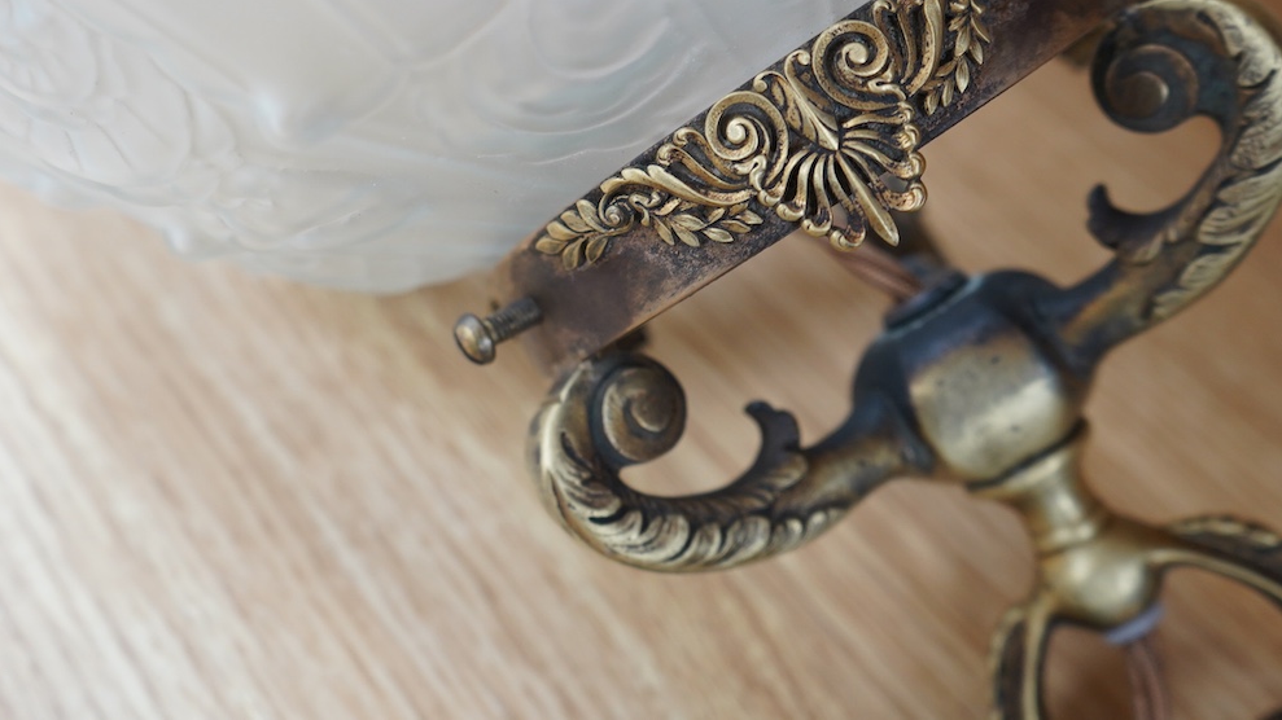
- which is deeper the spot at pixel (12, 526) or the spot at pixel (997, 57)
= spot at pixel (12, 526)
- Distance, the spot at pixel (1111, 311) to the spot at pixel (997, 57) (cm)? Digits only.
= 6.1
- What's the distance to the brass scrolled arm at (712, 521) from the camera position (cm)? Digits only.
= 29.7
